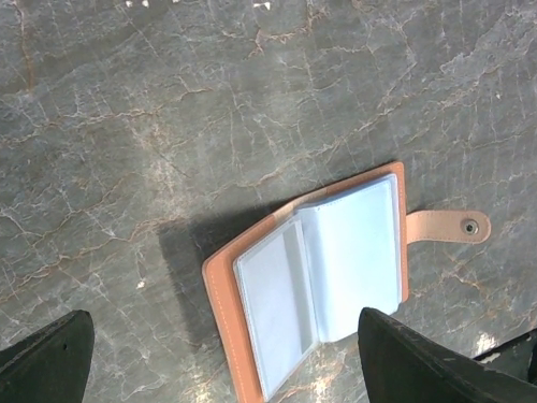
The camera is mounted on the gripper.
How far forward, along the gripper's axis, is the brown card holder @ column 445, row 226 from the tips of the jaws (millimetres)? about 129mm
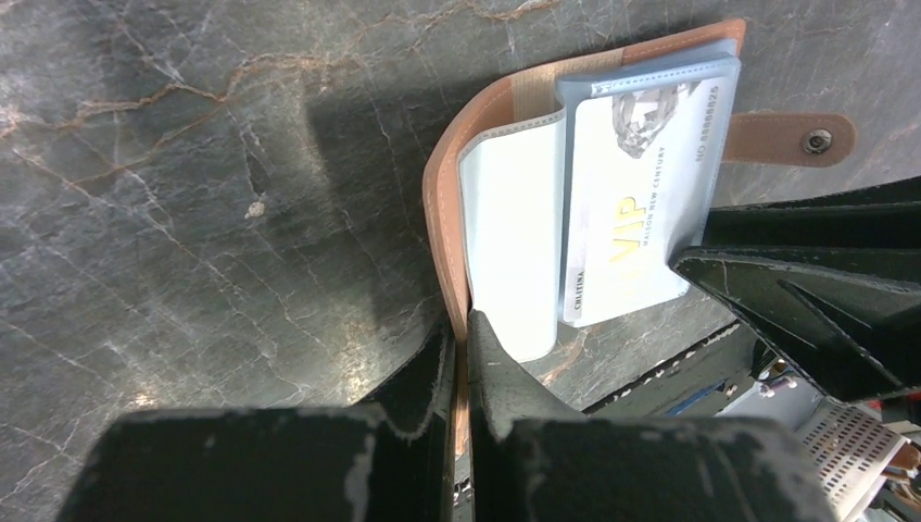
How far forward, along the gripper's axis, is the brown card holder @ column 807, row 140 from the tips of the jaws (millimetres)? about 72mm
